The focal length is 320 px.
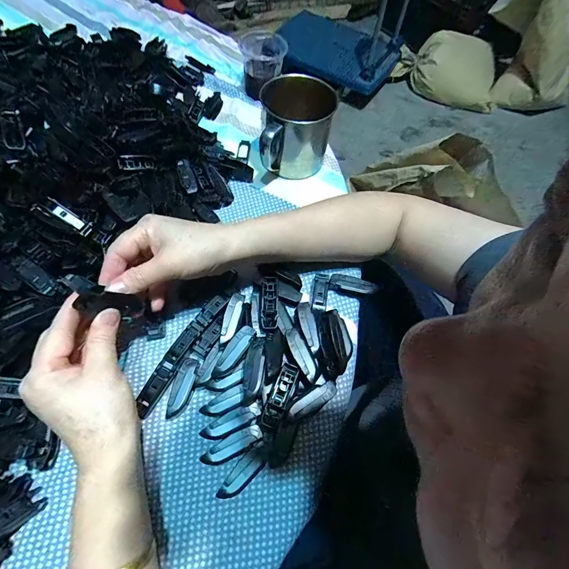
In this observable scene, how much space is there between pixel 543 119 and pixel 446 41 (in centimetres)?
75.0

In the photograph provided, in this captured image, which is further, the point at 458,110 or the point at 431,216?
the point at 458,110

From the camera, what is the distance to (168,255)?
256 millimetres

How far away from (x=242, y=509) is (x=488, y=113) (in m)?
2.30

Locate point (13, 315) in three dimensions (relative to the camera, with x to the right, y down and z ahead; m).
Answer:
(-0.236, 0.027, 0.276)

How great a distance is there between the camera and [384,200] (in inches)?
13.82

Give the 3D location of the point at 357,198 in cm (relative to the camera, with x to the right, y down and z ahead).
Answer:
(8.1, -9.5, 34.9)

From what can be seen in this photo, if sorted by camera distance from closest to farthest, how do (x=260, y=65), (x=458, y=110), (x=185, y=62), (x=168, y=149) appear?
(x=168, y=149) < (x=260, y=65) < (x=185, y=62) < (x=458, y=110)

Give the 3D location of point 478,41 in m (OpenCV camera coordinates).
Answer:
(1.148, -1.439, 1.876)

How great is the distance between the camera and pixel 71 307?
0.774 ft

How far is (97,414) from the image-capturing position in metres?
0.21

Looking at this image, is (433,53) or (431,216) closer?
(431,216)

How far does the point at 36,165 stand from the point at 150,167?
10.8 cm

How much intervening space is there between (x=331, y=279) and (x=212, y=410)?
179mm

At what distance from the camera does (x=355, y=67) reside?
1723mm

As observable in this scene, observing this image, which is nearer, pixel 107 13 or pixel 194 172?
pixel 194 172

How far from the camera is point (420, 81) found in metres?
1.92

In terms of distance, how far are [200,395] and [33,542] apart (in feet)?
0.52

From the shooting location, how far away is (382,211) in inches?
13.47

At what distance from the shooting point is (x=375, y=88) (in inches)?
72.33

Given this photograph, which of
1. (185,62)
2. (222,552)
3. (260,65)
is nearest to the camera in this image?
(222,552)

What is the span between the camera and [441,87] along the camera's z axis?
84.36 inches

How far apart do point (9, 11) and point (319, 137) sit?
0.64 m
